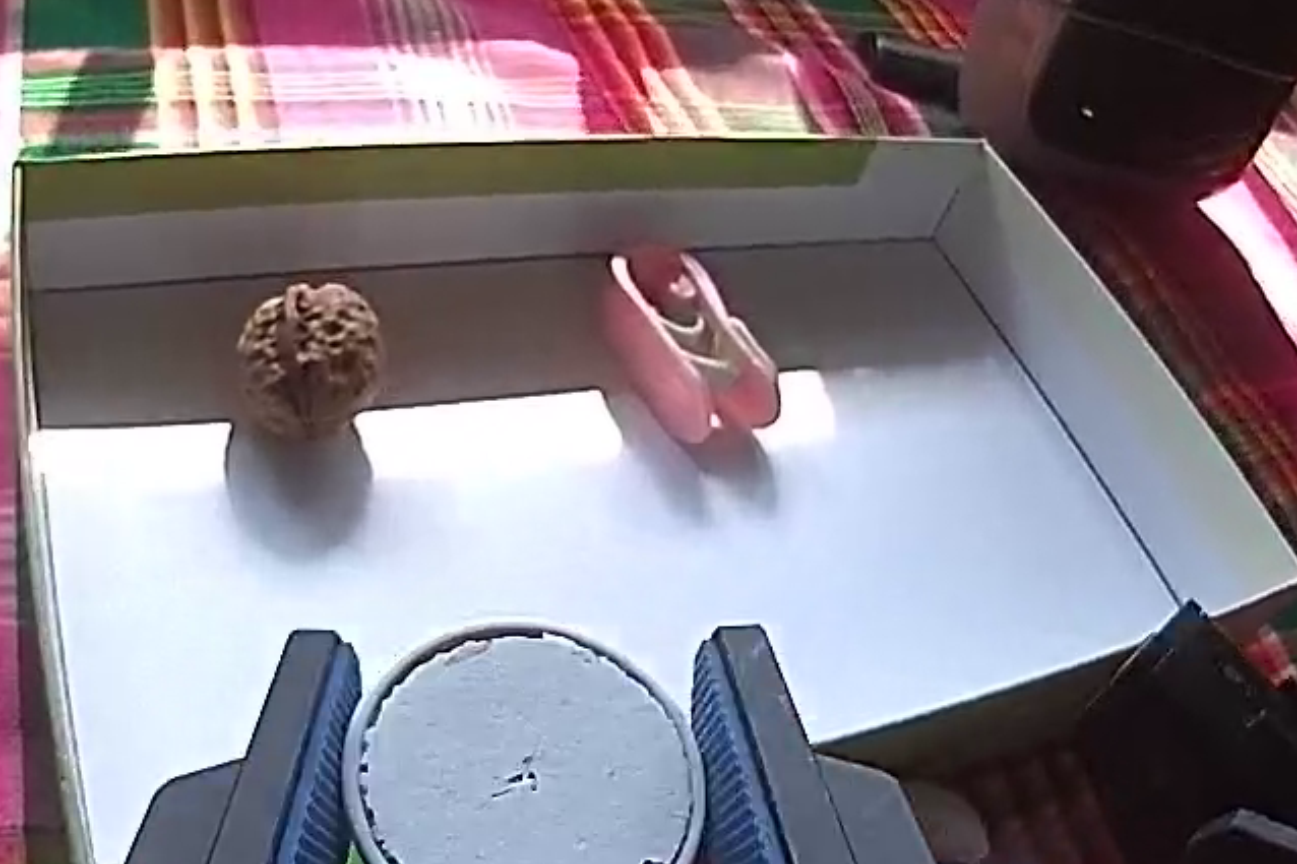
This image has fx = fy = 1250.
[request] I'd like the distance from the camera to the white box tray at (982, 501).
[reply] Its depth is about 27.0 centimeters.
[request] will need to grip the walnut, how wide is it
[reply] Looks like 2.6 centimeters.
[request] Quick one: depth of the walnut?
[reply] Its depth is about 23.0 centimeters.
